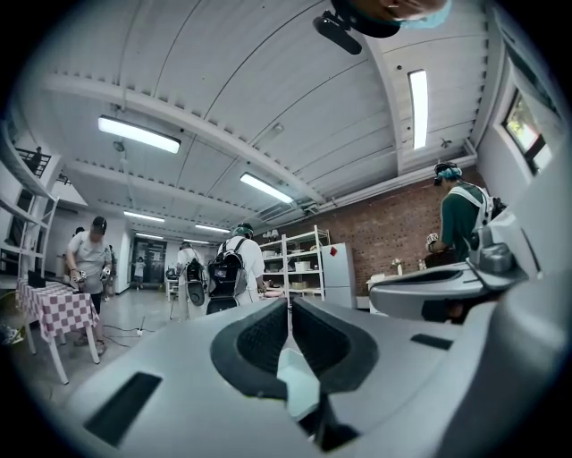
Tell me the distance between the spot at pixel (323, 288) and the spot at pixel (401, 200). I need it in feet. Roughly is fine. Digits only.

9

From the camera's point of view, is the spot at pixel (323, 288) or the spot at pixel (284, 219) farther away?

spot at pixel (284, 219)

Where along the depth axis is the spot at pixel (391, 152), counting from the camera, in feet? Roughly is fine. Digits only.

6

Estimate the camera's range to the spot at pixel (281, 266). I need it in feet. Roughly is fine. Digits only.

13

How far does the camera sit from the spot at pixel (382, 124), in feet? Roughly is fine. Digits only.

5

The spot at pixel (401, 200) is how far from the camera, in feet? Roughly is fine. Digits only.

8

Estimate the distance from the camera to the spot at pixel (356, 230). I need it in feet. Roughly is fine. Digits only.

10

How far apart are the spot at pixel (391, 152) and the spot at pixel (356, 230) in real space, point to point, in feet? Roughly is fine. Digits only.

6

